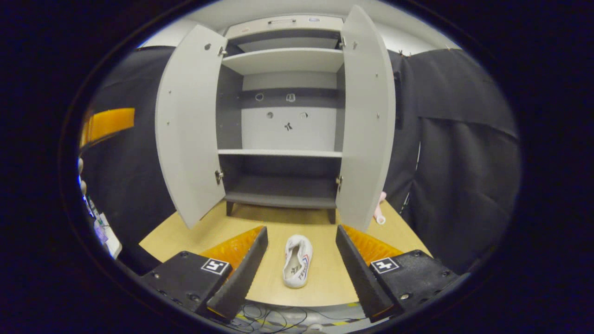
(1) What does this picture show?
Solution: A wide-angle view from a gripper shows a white shoe lying on a wooden surface in front of a grey and white cabinet with its doors open.
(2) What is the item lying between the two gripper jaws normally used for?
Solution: Wearing on a foot
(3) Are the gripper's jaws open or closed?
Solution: The gripper's jaws are open.
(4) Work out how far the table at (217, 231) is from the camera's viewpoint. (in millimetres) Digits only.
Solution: 488
